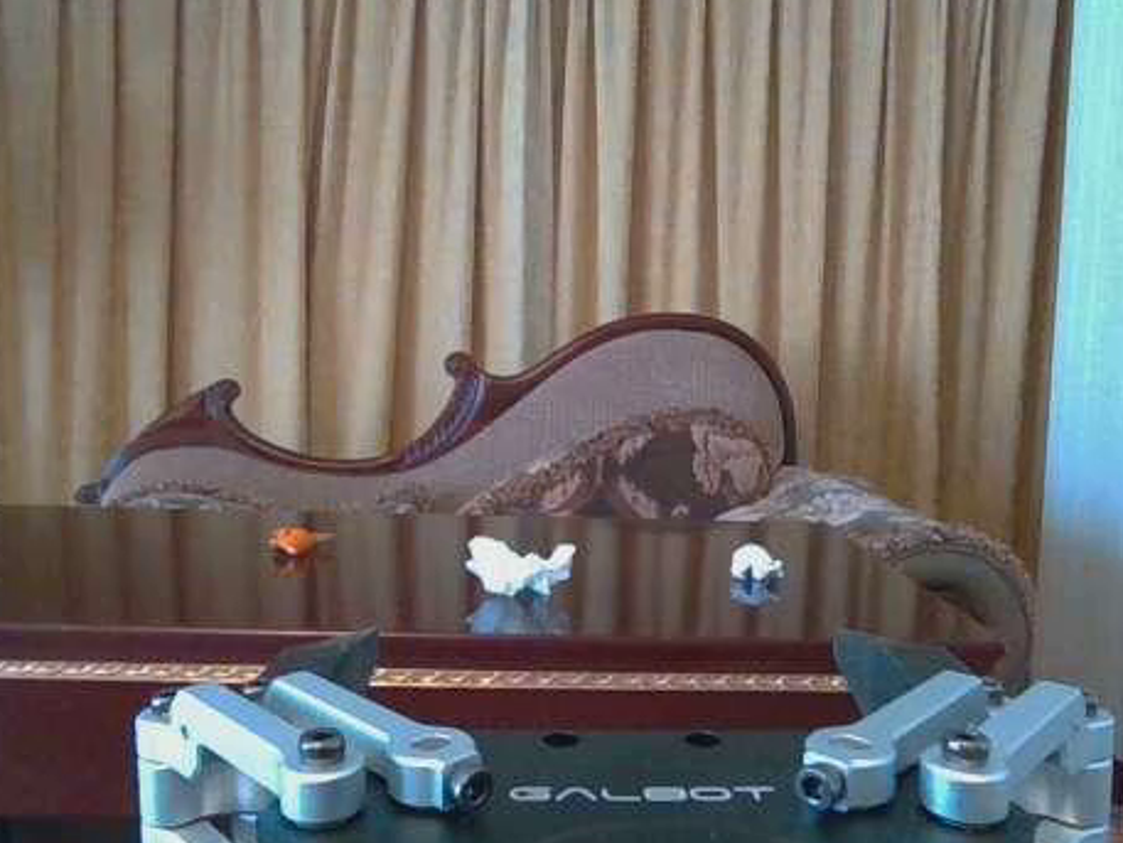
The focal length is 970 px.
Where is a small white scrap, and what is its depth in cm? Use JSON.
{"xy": [509, 573], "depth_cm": 80.0}
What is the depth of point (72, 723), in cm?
70.7
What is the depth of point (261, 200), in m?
2.777
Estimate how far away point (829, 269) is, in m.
2.887
